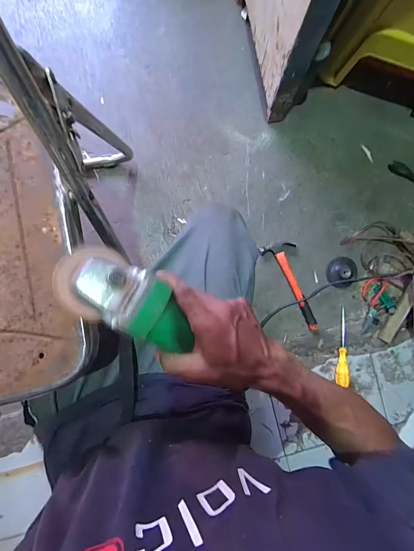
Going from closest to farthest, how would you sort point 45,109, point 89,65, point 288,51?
1. point 45,109
2. point 288,51
3. point 89,65

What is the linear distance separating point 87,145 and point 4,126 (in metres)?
0.435

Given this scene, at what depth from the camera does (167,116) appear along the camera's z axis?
74.6 cm

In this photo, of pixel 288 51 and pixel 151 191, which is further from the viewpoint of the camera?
pixel 151 191

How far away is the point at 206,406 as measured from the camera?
45.6 centimetres

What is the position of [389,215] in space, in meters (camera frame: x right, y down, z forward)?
(0.507, -0.167, 0.773)

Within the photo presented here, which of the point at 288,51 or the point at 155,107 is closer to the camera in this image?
the point at 288,51

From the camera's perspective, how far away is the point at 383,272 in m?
0.771

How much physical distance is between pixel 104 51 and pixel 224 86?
0.327 metres

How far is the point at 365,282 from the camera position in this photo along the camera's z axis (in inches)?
30.36

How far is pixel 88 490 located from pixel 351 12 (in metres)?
0.971

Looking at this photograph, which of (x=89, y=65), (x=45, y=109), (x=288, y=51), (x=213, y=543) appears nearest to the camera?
(x=213, y=543)

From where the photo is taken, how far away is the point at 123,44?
0.741 metres

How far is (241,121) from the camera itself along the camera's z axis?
0.757m

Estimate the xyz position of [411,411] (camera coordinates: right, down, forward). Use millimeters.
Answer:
(565, 376, 767)

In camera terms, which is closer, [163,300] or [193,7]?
[163,300]

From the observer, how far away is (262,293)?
30.18 inches

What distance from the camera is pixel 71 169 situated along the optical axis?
29.5cm

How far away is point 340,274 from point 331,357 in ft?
0.755

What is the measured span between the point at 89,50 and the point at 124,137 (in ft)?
0.791

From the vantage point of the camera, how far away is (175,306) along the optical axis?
0.296 meters

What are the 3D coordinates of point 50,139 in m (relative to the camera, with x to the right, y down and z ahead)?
(-0.146, -0.127, 0.263)

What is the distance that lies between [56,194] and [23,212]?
0.147 ft
